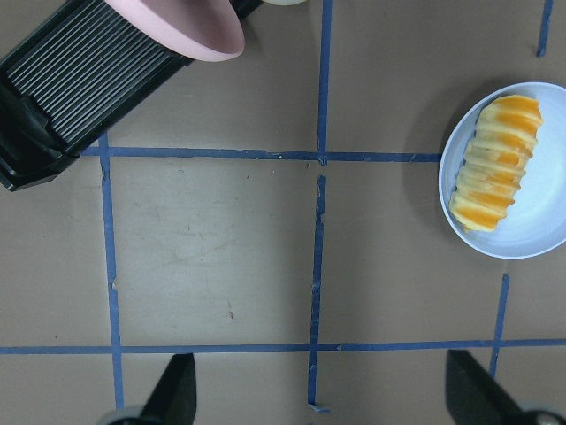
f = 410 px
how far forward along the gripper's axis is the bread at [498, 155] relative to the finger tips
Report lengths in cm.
The remaining forward travel before the fingers are even with the bread at [498, 155] is 29.0cm.
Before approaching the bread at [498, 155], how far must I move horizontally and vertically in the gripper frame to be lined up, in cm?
To line the gripper up with the bread at [498, 155] in its own frame, it should move 21.2cm right and 8.8cm up.
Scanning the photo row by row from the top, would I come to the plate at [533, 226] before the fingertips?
Yes.
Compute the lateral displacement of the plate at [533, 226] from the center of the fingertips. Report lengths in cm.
Centering the tool tip on the plate at [533, 226] calls for a sideways translation of 28.8cm right.
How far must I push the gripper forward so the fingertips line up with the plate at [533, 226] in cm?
The plate at [533, 226] lies ahead of the gripper tips, along the gripper axis, by 34.5cm.
